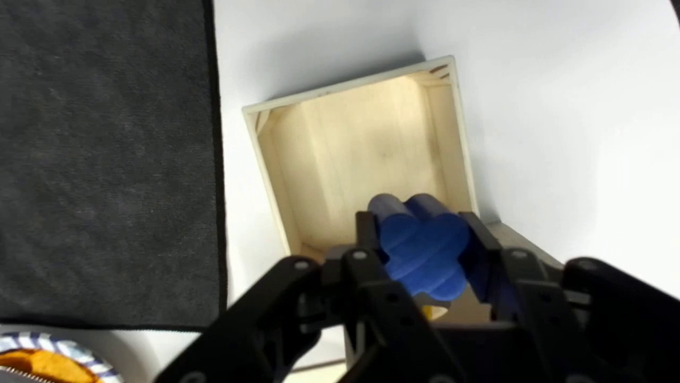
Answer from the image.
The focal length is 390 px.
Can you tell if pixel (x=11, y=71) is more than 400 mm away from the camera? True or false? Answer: false
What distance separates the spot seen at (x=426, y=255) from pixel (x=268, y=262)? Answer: 205 mm
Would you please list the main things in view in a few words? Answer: Pale open boxes, dark cloth, black gripper with blue tips, patterned dish with something orange, white surface
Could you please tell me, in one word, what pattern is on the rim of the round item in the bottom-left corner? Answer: Striped
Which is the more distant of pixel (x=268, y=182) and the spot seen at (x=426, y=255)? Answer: pixel (x=268, y=182)
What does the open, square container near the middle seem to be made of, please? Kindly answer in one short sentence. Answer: It seems to be made of light-coloured wood.
